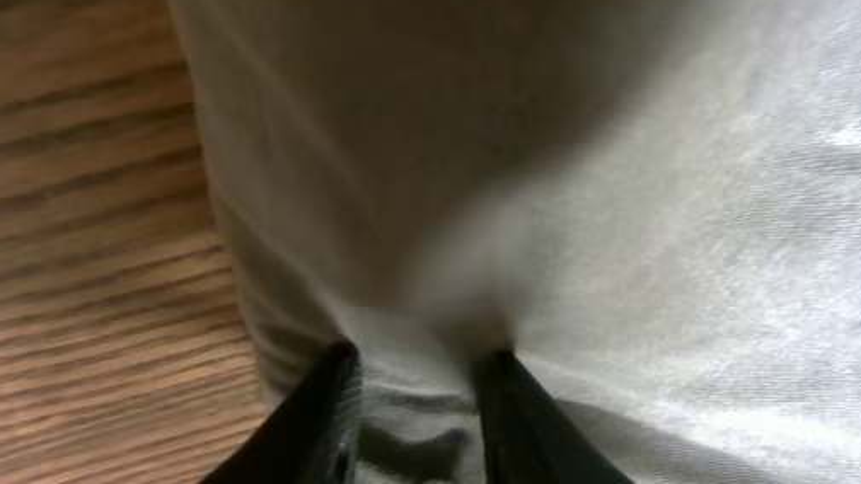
Say how far the tool tip is from the grey fabric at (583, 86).
Answer: around 5.6 cm
